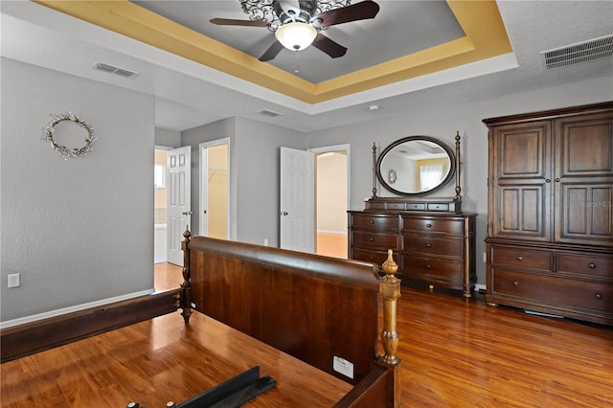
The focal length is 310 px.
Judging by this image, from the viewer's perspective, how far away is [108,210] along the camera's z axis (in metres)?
3.55

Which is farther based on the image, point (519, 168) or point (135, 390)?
point (519, 168)

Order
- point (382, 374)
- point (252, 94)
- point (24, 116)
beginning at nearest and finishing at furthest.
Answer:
1. point (382, 374)
2. point (24, 116)
3. point (252, 94)

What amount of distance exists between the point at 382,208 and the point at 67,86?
4.03 metres

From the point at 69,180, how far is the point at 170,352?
2.16m

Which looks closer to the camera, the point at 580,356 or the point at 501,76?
the point at 580,356

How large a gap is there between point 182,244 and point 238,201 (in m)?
1.82

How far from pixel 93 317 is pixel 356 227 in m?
3.26

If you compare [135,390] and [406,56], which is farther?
[406,56]

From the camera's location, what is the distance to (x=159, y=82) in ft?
11.2

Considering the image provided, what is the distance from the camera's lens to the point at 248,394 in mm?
1898

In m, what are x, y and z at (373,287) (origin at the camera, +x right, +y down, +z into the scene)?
(0.36, 0.45, 1.68)

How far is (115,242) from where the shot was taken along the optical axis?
3.60 m

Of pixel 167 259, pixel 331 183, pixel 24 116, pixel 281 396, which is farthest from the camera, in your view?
pixel 331 183

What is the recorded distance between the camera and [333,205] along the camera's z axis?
10.5 metres

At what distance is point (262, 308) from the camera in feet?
7.42

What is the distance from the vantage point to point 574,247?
2959 millimetres

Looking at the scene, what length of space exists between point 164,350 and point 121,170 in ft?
7.22

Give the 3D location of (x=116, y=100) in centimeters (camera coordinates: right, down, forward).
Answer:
(-217, -118, 359)

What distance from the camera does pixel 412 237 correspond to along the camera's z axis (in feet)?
13.2

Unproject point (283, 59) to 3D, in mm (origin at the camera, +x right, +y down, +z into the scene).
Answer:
(-254, -1626, 3553)

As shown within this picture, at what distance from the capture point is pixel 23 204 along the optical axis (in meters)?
2.98

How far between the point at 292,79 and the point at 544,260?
345 centimetres
